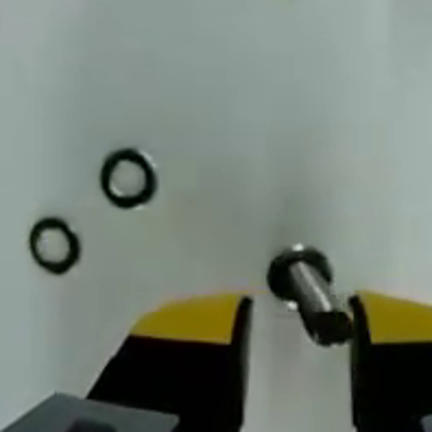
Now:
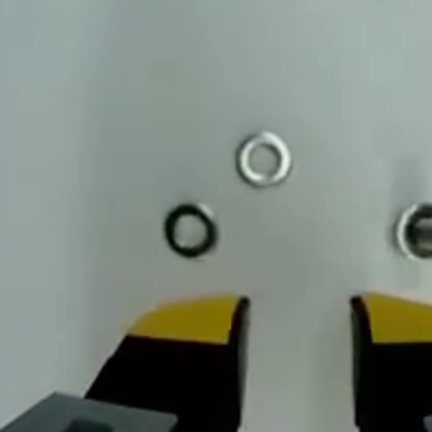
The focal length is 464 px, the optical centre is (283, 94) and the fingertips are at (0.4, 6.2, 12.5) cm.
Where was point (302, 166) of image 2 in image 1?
[172, 185]
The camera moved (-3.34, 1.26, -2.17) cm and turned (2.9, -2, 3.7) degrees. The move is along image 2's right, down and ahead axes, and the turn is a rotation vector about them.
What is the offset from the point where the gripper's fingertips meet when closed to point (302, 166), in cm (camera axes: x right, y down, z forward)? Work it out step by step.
Match in image 1: (172, 185)
Lens distortion: small
With the camera's turn undone = (172, 185) rotated by (-2.9, 2, -3.7) degrees = (195, 215)
Shift in x = 195 - 302 = -107 px
Pixels from centre = 195 - 283 = -88 px
Depth = (focal length × move right - pixels from centre × move ahead) / shift = (464 × (-3.34) - (-88) × (-2.17)) / (-107) = (-1549.76 - 190.96) / (-107) = -1740.72 / (-107) = 16.3 cm
Right of the camera = (x - centre x) × depth / focal length = (302 - 283) × 16.3 / 464 = 0.7 cm
Down from the camera = (y - centre y) × depth / focal length = (166 - 94) × 16.3 / 464 = 2.5 cm
Offset = (right, down, depth) - fingertips = (0.7, 2.5, 16.3) - (0.4, 6.2, 12.5) = (0.3, -3.7, 3.8) cm
Between the fingers? no
